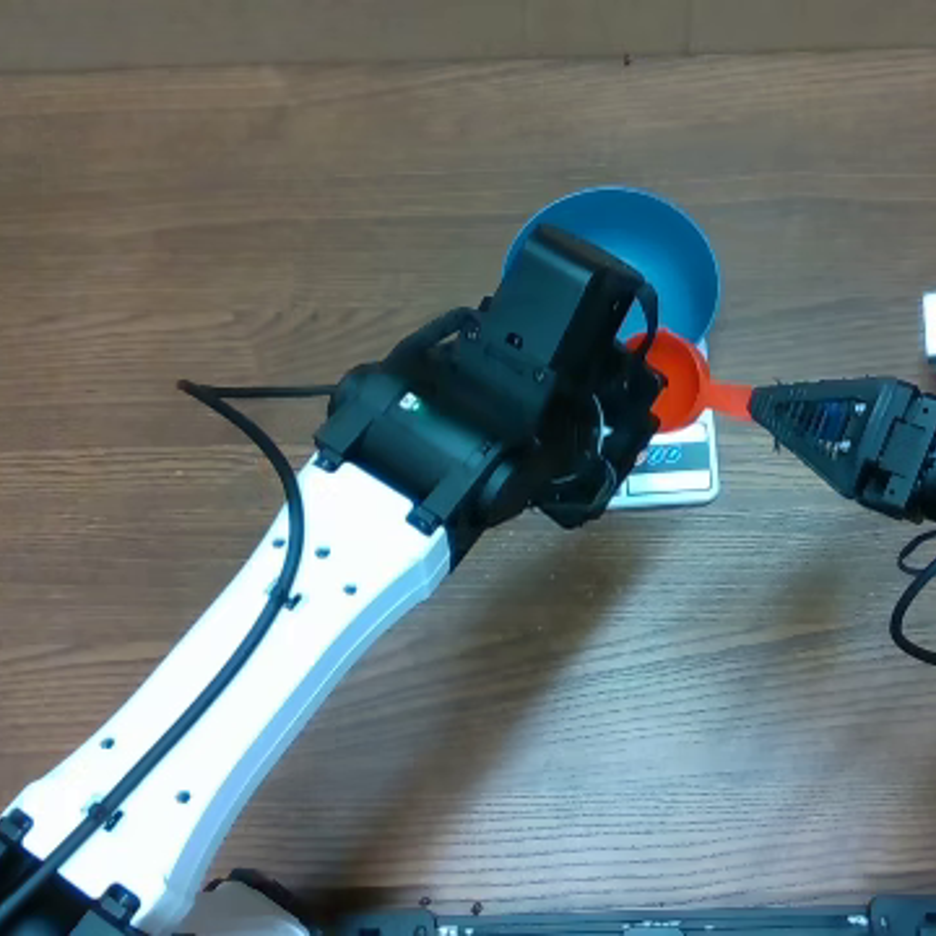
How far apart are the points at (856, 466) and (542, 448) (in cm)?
19.2
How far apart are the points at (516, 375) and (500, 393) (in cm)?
1.1
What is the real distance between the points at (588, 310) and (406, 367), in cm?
9.1
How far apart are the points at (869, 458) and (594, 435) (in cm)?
14.4
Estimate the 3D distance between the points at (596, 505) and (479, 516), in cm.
17.3
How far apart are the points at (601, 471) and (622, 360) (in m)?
0.06
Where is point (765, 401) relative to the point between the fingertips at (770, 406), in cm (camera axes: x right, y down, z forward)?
-0.7, -0.1, -2.8
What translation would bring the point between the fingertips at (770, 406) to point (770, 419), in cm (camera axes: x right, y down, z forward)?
-0.5, 0.9, -3.1
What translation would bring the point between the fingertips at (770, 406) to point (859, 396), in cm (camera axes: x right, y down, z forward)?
3.7, -0.2, -6.2
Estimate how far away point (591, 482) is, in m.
0.65
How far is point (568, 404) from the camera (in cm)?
59.2
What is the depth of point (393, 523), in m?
0.46
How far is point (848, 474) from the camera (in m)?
0.62
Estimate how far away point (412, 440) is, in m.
0.48
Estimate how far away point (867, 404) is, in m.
0.62
